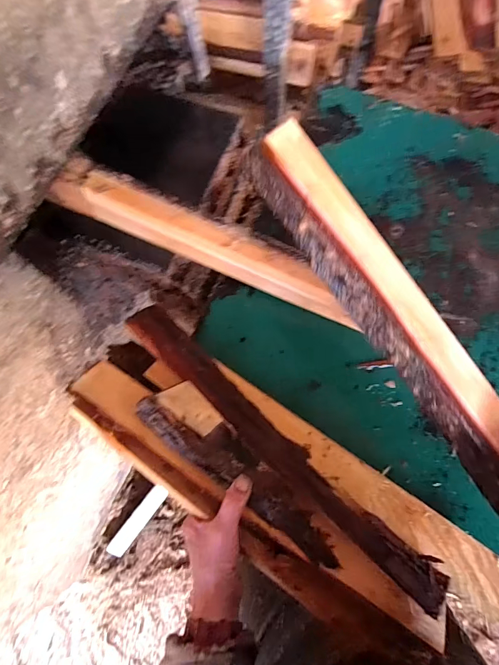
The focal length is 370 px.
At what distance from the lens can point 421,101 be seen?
124.5cm

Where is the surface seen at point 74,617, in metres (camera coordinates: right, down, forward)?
(-0.519, 0.847, 1.101)

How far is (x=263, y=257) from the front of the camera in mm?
468

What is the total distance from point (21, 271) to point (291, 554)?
0.471 m

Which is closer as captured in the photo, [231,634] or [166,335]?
[231,634]

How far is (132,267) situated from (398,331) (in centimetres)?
38.4

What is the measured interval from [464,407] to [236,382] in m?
0.261

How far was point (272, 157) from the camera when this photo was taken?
35.7 cm

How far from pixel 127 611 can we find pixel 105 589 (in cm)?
9.9

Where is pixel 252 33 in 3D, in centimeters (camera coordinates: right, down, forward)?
(0.7, -59.5, 73.8)

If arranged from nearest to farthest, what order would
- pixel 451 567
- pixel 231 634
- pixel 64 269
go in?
pixel 231 634 → pixel 451 567 → pixel 64 269

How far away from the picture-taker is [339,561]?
410mm

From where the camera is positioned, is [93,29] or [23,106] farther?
[93,29]

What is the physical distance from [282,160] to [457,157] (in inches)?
15.33

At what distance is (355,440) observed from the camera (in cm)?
50.0

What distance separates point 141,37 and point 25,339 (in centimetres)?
45.2

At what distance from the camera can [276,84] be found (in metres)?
0.738

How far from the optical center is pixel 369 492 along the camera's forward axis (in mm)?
444

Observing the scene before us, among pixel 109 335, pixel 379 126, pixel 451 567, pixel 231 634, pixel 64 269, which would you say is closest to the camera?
pixel 231 634

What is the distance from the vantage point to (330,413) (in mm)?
512

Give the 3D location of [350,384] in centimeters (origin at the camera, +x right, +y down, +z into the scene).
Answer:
(13.9, 7.1, 50.9)

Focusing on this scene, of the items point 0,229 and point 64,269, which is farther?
point 64,269

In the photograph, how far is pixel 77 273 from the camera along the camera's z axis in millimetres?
576
